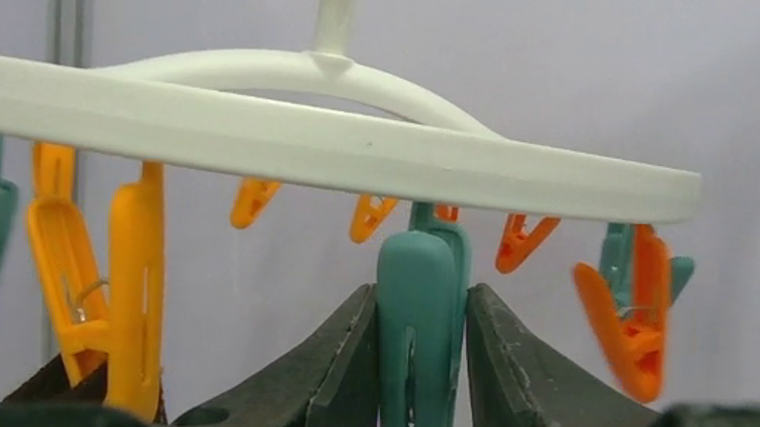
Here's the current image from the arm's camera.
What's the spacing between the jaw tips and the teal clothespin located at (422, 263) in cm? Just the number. 2.3
